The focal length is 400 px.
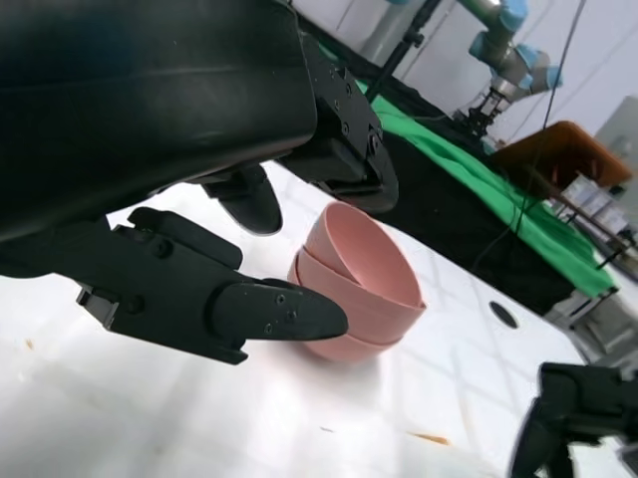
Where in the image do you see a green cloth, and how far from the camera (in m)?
(478,181), 0.901 m

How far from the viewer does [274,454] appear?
10.07 inches

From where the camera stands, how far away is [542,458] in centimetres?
19.0

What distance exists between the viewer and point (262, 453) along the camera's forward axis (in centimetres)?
25.2

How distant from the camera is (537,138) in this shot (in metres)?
1.117

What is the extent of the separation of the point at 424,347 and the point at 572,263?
2.336 ft

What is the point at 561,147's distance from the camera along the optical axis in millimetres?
1065

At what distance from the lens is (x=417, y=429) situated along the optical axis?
1.134 feet

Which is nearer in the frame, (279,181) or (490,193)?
(279,181)

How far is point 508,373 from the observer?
1.694 feet

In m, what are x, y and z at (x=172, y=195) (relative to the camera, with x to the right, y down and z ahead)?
(-0.156, -0.045, 0.406)

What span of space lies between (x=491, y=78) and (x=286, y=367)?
128.8 cm

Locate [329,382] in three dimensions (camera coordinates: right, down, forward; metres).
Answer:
(0.004, 0.121, 0.331)

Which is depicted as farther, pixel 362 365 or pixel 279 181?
pixel 279 181

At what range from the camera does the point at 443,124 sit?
1207 mm

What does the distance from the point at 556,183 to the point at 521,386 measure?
0.801 m

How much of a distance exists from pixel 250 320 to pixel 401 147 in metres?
0.823

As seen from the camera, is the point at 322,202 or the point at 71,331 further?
the point at 322,202
